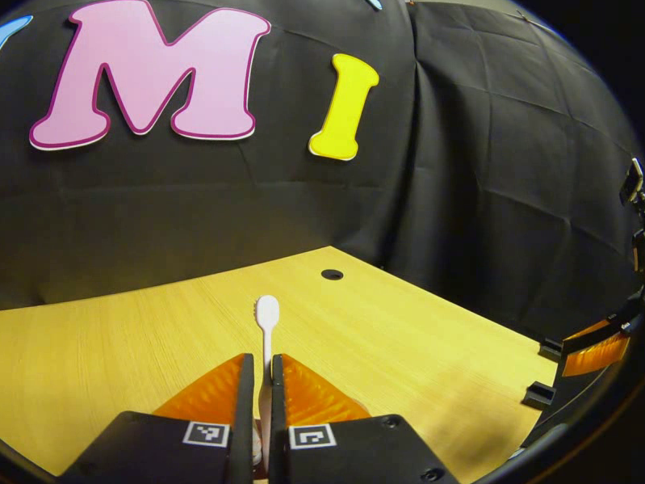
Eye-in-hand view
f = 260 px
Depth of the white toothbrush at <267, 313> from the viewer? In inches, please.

5.5 inches

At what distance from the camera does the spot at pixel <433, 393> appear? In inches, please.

11.3 inches

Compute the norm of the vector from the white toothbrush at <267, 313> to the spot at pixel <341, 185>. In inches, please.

21.9 inches

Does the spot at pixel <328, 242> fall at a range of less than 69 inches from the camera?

yes

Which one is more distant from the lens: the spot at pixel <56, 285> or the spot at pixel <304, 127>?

the spot at pixel <304, 127>

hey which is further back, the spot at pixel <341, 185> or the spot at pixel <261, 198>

the spot at pixel <341, 185>

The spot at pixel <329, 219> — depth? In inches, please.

26.4 inches

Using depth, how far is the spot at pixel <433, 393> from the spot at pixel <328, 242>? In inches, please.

20.1 inches

